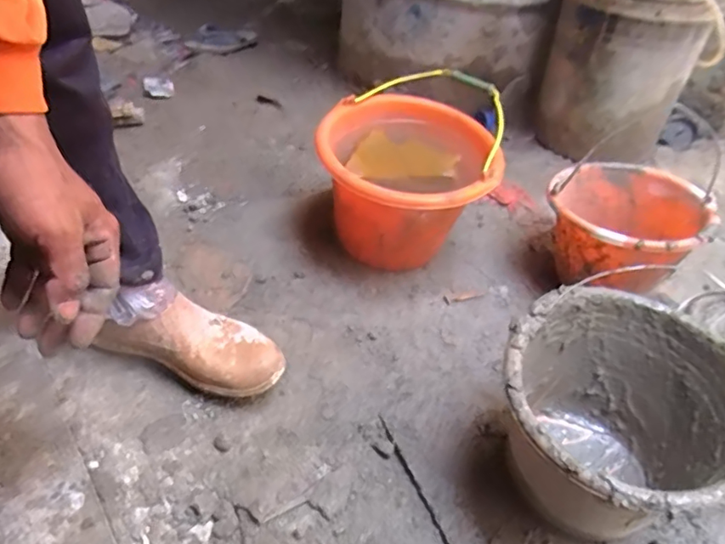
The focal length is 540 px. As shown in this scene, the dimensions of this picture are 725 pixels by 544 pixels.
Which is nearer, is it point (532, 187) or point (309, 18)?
point (532, 187)

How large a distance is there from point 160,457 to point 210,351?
12.8cm

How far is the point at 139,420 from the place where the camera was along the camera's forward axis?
24.42 inches

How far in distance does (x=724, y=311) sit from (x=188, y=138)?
0.997 m

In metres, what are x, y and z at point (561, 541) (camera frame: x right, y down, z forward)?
(0.210, 0.284, 0.575)

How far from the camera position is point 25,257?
1.261ft

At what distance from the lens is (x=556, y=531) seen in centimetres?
58.3

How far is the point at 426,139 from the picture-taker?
2.889 feet

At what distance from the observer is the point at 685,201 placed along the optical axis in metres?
0.851

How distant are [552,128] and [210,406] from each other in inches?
38.13

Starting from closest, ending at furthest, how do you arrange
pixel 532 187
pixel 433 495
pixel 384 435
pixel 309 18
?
pixel 433 495
pixel 384 435
pixel 532 187
pixel 309 18

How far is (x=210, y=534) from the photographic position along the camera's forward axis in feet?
1.827

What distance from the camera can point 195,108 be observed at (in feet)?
4.063

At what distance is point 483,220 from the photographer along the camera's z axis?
1.040m

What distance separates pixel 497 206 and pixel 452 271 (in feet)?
0.712

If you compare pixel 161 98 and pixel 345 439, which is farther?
pixel 161 98

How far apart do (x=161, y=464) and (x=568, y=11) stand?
1.076 m

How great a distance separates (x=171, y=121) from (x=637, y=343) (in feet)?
3.291

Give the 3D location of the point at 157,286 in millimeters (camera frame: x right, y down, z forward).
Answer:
(-238, 16, 616)

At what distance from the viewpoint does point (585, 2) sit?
1029mm

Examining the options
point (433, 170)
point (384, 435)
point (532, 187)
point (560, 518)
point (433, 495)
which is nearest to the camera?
point (560, 518)

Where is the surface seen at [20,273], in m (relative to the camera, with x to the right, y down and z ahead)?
(-0.249, 0.001, 0.383)

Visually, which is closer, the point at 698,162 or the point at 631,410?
the point at 631,410
